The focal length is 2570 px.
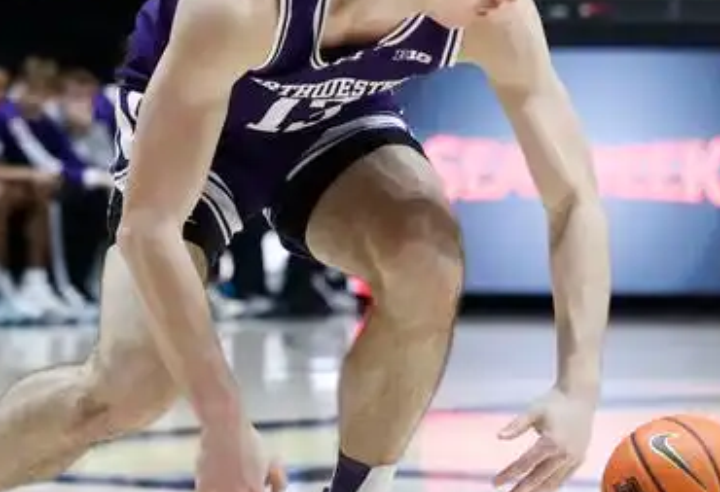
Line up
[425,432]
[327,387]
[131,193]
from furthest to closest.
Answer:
[327,387], [425,432], [131,193]

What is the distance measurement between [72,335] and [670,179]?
405 cm

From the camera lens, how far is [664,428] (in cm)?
516

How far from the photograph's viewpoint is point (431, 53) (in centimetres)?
483

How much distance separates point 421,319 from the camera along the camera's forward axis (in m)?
4.96

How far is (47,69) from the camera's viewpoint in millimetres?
17578

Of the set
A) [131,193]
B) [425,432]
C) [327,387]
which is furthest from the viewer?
[327,387]

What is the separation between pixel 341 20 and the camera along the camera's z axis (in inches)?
186

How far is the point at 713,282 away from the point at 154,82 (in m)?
12.9

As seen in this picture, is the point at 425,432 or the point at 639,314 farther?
the point at 639,314

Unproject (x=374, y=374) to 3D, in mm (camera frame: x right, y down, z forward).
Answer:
(29, 251, 5036)

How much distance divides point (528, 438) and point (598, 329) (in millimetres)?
4353

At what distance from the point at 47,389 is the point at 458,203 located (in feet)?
38.8

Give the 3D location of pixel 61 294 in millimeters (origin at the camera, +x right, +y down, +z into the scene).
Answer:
(-2069, 337, 17792)

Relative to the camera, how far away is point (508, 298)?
17.1m

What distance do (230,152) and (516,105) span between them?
23.7 inches

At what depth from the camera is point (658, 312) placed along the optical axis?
17.5 metres

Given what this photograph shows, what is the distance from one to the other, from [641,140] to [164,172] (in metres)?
12.7

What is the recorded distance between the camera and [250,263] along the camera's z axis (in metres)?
18.1

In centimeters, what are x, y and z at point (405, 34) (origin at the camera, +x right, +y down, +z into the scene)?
(8, -39, 477)

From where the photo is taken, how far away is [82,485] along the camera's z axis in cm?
746

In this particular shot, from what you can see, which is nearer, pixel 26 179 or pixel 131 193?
pixel 131 193

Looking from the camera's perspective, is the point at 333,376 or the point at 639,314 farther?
the point at 639,314
